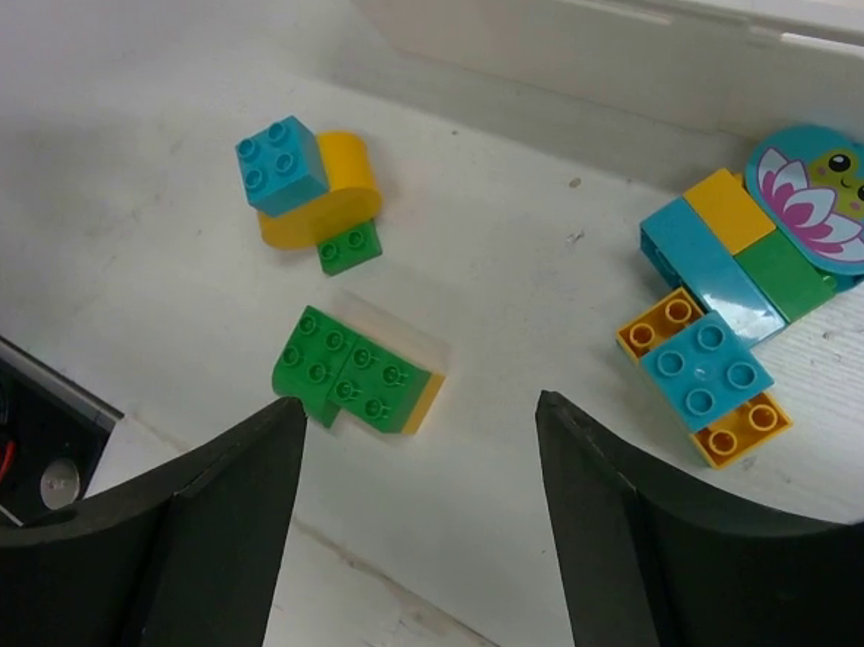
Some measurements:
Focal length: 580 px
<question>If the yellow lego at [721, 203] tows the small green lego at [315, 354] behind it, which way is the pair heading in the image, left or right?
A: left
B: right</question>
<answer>B: right</answer>
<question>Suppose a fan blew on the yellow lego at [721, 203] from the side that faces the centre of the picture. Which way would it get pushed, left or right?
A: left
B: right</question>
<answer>B: right</answer>
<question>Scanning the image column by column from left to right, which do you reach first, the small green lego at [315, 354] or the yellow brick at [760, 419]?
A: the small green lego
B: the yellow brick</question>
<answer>A: the small green lego</answer>
